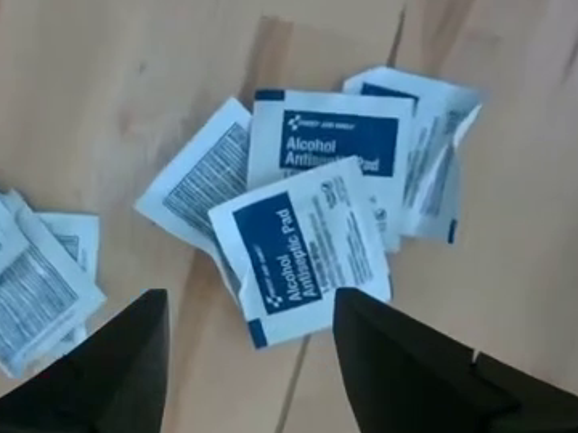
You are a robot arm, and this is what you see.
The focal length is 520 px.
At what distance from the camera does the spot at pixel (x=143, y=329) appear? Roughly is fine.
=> 3 inches
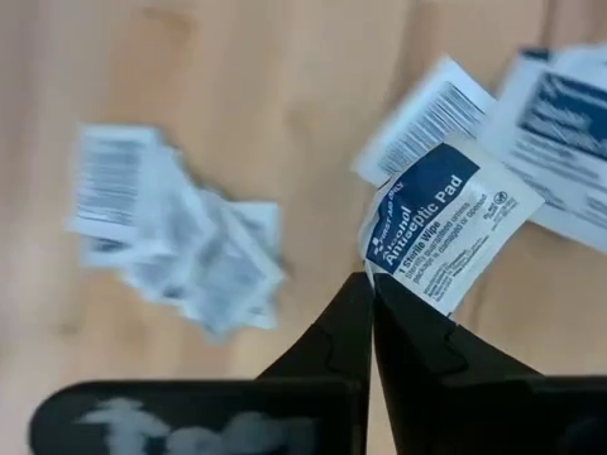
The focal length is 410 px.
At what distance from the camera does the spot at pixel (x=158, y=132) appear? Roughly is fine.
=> 7 inches
